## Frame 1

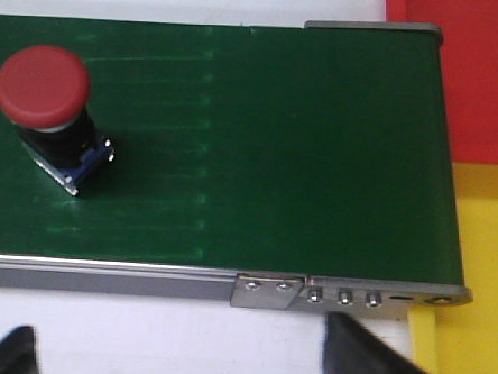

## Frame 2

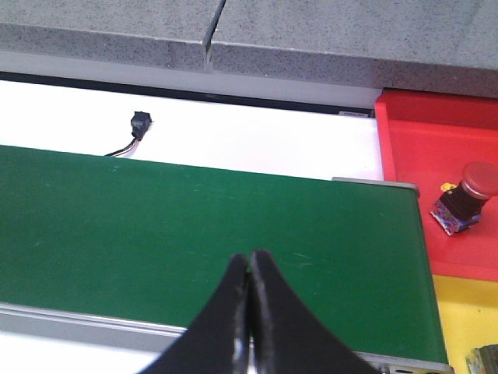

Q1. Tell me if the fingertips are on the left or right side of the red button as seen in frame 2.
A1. Left

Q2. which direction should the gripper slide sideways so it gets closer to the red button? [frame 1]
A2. Left

